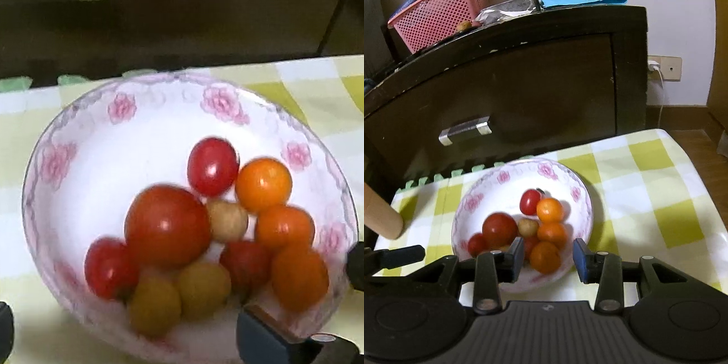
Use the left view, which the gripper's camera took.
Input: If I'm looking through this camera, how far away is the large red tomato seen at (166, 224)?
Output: I'd say 22.4 cm.
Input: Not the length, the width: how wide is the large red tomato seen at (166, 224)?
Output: It's about 4.3 cm across.
